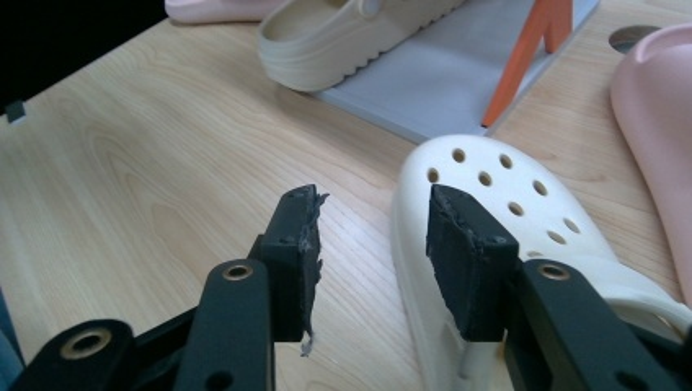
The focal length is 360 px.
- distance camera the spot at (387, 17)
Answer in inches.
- It's roughly 12.9 in from the lens.
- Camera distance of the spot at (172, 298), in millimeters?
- Close to 247 mm.
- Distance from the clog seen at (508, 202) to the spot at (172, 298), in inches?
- Close to 8.8 in.
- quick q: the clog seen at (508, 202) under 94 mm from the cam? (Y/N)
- N
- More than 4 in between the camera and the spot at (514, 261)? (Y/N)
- N
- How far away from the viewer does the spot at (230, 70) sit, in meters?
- I'd say 0.408 m.
